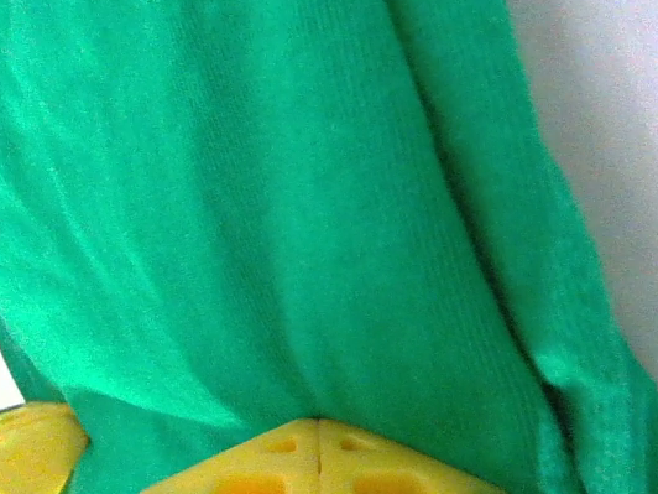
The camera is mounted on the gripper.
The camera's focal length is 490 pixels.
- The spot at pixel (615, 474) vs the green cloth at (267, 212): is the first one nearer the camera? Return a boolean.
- true
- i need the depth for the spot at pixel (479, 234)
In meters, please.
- 0.074 m
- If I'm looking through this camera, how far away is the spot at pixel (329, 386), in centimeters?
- 8.8 cm
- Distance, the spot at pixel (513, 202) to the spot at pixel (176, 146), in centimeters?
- 6.8 cm
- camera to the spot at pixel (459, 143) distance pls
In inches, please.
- 2.9 in
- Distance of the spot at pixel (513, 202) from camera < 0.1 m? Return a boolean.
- true
